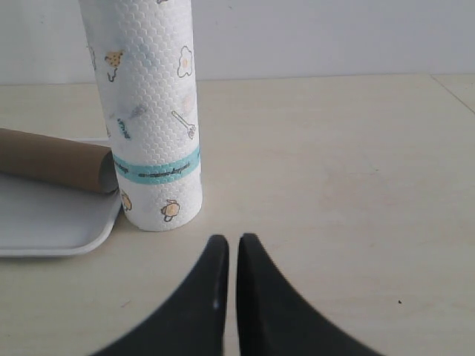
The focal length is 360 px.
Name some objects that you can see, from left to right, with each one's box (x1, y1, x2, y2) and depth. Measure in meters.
- brown cardboard tube: [0, 128, 118, 193], 0.399 m
- white tray: [0, 174, 121, 257], 0.387 m
- white paper towel roll: [79, 0, 203, 231], 0.268 m

